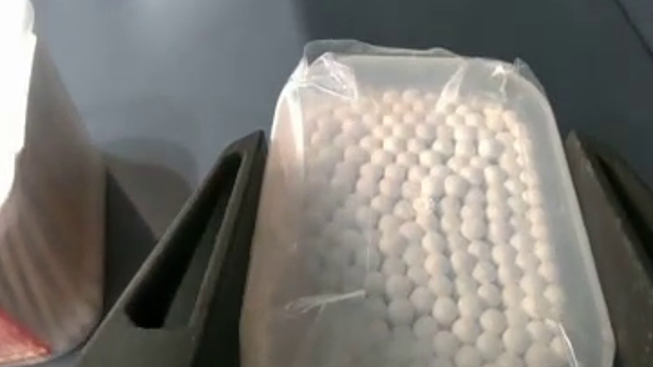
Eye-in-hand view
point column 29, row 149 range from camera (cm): 13.9
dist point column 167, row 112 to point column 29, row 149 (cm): 10.4
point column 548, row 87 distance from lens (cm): 24.9
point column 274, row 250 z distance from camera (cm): 11.4
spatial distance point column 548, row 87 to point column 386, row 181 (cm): 15.8
